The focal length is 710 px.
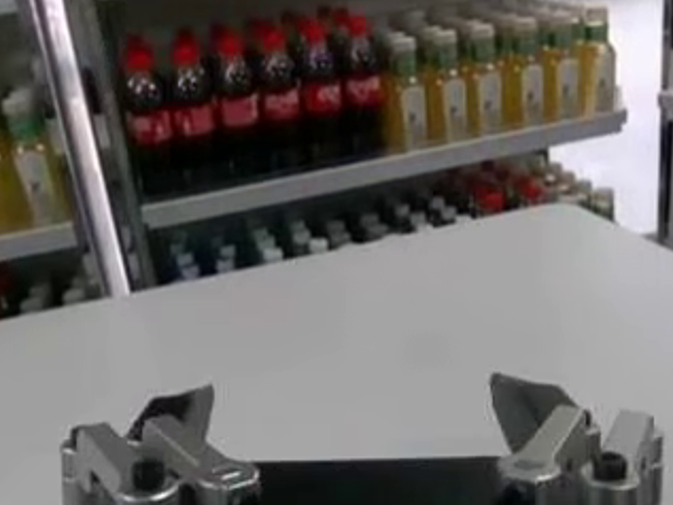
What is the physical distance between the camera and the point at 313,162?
1180mm

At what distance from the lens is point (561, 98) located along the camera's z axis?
4.093ft

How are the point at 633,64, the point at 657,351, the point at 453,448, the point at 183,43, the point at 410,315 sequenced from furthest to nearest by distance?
the point at 633,64 → the point at 183,43 → the point at 410,315 → the point at 657,351 → the point at 453,448

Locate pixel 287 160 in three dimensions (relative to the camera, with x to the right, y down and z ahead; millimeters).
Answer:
(-81, -153, 1167)

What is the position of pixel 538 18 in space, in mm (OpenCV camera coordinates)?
(355, -412, 1229)

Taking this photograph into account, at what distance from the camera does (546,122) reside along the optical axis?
1256 mm

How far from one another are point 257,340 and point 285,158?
0.68 m

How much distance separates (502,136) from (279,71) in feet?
1.31

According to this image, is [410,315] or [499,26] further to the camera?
[499,26]

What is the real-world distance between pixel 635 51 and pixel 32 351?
1744 mm

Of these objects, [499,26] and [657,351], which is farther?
[499,26]

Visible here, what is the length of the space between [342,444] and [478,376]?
103 millimetres

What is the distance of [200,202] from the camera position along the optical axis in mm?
1115

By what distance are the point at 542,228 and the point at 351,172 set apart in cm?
54.9

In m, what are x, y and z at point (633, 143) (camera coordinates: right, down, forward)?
(0.811, -0.298, 1.906)

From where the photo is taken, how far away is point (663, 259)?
562 mm

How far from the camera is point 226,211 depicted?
3.712ft

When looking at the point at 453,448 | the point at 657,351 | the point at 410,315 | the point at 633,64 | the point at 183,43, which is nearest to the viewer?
the point at 453,448

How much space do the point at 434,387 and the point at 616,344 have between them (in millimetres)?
125

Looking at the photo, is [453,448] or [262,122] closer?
[453,448]

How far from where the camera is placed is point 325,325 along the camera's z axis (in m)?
0.53

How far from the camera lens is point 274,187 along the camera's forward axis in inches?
44.84

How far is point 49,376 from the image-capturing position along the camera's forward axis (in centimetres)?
50.6
